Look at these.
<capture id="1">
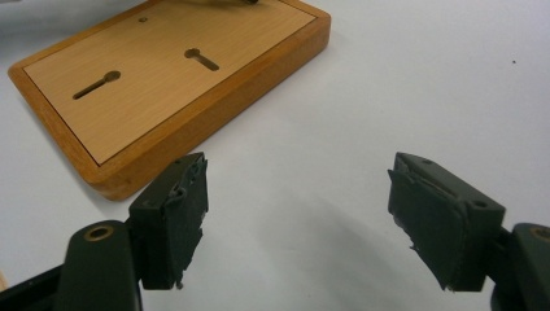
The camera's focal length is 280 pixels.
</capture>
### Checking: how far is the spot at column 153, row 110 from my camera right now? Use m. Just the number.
0.15

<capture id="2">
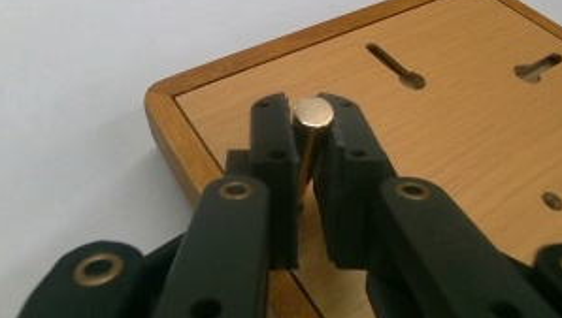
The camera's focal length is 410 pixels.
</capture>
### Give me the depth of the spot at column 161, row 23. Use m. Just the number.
0.19

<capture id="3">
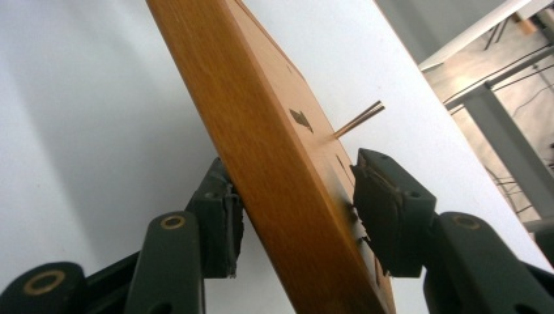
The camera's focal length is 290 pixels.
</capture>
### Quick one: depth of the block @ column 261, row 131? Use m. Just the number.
0.07

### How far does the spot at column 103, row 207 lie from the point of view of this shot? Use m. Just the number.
0.15

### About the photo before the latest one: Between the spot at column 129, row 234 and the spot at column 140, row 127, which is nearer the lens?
spot at column 129, row 234

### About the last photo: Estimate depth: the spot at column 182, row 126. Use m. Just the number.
0.19

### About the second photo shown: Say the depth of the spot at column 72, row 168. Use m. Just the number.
0.14

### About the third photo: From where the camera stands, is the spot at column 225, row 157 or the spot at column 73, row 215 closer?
spot at column 225, row 157

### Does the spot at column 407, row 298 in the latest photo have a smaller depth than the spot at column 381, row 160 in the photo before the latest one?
no

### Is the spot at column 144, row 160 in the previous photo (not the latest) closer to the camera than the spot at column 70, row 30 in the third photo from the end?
yes

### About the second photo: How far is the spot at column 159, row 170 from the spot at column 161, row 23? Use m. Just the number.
0.08

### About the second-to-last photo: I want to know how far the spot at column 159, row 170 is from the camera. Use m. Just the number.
0.15

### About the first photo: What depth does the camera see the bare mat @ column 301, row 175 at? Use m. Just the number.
0.14

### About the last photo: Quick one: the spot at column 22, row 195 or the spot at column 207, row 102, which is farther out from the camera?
spot at column 22, row 195

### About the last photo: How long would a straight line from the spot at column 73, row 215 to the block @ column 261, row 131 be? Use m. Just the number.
0.12

